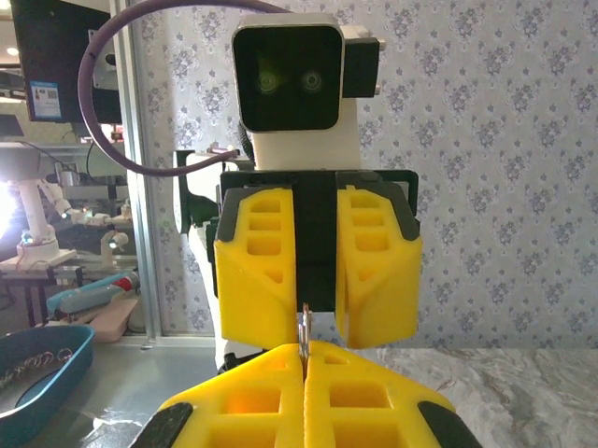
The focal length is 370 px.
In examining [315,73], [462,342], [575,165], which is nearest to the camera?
[315,73]

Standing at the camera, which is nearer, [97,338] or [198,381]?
[198,381]

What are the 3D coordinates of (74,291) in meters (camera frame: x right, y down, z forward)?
(-0.539, 0.161, 0.863)

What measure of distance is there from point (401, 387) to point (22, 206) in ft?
4.525

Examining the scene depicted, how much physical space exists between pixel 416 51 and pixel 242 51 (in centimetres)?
61.8

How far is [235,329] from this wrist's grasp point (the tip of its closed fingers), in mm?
28

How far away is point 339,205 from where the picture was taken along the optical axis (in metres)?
0.136

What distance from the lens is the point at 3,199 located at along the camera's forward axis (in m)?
1.122

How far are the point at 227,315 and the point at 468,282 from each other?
0.745 meters

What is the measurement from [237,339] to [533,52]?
30.84 inches

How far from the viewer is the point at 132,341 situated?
2.467 ft

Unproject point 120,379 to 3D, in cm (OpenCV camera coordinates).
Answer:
(-31.4, 27.0, 63.0)

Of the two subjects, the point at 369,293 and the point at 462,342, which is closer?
the point at 369,293

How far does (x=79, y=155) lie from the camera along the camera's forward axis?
803mm

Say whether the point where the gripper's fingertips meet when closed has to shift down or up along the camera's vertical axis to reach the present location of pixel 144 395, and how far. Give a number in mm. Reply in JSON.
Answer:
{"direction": "down", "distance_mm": 244}

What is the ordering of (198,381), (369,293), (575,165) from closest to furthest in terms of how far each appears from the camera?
(369,293) → (198,381) → (575,165)

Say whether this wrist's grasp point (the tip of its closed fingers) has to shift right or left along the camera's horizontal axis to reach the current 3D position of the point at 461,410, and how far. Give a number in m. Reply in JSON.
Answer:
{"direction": "right", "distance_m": 0.246}

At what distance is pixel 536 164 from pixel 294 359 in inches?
30.83

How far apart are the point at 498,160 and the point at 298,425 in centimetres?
76.2

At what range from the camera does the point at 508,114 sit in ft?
2.231

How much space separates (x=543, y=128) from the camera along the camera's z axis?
0.684 metres

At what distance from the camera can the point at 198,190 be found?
0.472m

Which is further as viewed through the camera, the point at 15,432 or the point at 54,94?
the point at 54,94

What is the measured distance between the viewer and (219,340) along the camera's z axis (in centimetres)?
47.6

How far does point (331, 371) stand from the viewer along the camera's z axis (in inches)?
2.98

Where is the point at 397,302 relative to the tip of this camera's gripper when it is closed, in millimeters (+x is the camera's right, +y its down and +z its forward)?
(27, -13, 13)

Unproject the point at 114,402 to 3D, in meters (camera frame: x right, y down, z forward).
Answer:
(-0.294, 0.283, 0.573)
